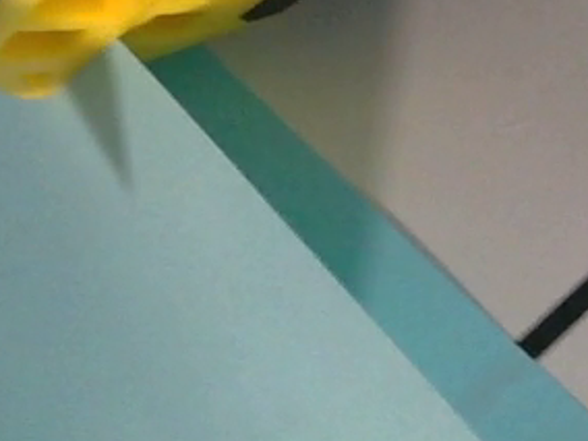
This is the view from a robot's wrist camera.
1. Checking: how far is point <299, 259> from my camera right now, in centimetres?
~12.7 centimetres.
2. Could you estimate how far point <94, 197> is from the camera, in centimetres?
~14.0 centimetres.
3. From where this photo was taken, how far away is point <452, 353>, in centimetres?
~11.9 centimetres.
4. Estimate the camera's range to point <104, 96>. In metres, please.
~0.141 metres.
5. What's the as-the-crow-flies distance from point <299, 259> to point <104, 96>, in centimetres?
~4.4 centimetres.
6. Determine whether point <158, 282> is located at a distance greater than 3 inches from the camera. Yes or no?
Yes.
